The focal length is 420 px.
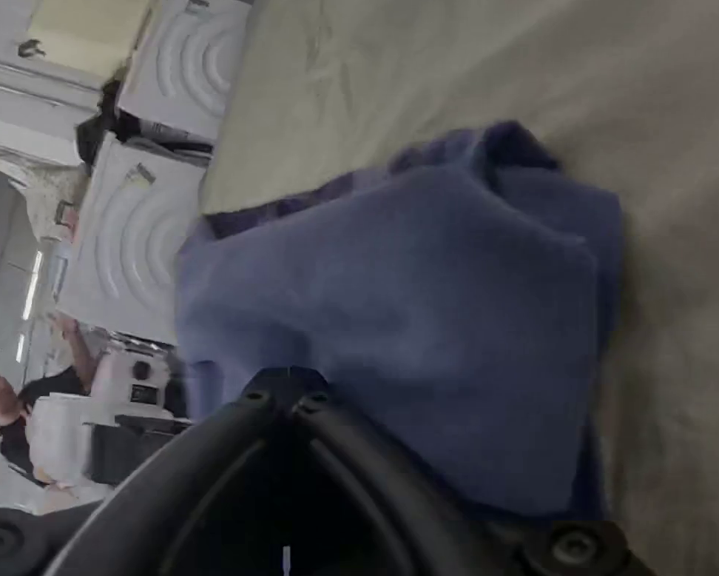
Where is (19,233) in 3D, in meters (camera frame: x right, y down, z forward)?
(-5.128, -0.559, 4.949)

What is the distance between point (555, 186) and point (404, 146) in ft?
0.293

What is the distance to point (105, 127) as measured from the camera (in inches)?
43.52

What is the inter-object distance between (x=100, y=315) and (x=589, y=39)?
4.269 ft

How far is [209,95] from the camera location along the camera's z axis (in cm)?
118.2

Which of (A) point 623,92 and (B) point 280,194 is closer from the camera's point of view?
(A) point 623,92

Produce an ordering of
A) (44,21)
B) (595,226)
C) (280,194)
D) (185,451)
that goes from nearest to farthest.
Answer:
(185,451)
(595,226)
(280,194)
(44,21)

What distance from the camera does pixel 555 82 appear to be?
0.102m

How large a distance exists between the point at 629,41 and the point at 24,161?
3.496 meters

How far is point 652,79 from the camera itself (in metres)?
0.075

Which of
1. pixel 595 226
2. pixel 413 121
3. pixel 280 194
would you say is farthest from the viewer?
pixel 280 194

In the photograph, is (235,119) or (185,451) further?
(235,119)

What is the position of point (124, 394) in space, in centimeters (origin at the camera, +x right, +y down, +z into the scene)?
(-15.6, 8.1, 25.7)

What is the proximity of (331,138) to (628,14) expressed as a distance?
0.195 m

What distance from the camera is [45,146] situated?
1.836m

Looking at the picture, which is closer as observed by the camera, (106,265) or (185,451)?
(185,451)

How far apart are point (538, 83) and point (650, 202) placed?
2.05 inches

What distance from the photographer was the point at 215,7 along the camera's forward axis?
116.7 centimetres

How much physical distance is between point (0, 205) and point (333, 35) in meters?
6.790

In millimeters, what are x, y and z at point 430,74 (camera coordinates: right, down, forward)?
(32, -87, 159)

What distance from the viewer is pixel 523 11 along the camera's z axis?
0.367ft

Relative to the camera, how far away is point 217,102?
119.7 cm

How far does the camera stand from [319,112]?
0.918 ft
